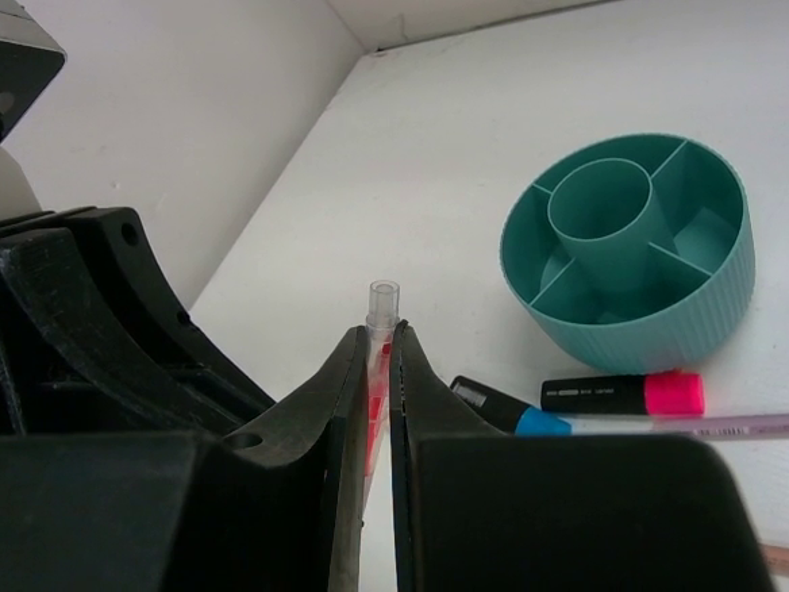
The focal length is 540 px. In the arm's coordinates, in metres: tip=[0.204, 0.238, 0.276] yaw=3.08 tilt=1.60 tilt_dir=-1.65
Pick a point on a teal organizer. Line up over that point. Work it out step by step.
Teal organizer: pixel (626, 250)
Spot straight below the gripper: (633, 550)
Error right in the image ≈ 0.060 m
Error up in the image ≈ 0.127 m
Image right, in the arm's axes = (cos(yaw), sin(yaw)) = (cos(3.08), sin(3.08)) = (-0.998, 0.062)
Image up, in the arm's axes = (-sin(yaw), cos(yaw)) = (-0.062, -0.998)
Move = error right × image right + error up × image up = 0.060 × (-0.998, 0.062) + 0.127 × (-0.062, -0.998) = (-0.068, -0.123) m
New position = tip + move = (0.204, 0.238) + (-0.068, -0.123) = (0.136, 0.115) m
Distance to move = √((-0.068)² + (-0.123)²) = 0.141 m
Lined up to begin with (within 0.02 m)? 0.141 ≥ 0.02, so no
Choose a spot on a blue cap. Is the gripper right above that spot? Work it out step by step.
Blue cap: pixel (537, 423)
Spot straight below the gripper: (633, 550)
Error right in the image ≈ -0.037 m
Error up in the image ≈ 0.083 m
Image right, in the arm's axes = (cos(yaw), sin(yaw)) = (cos(3.08), sin(3.08)) = (-0.998, 0.062)
Image up, in the arm's axes = (-sin(yaw), cos(yaw)) = (-0.062, -0.998)
Move = error right × image right + error up × image up = -0.037 × (-0.998, 0.062) + 0.083 × (-0.062, -0.998) = (0.032, -0.085) m
New position = tip + move = (0.204, 0.238) + (0.032, -0.085) = (0.236, 0.153) m
Distance to move = √(0.032² + (-0.085)²) = 0.091 m
Lined up (within 0.02 m)? 0.091 ≥ 0.02, so no
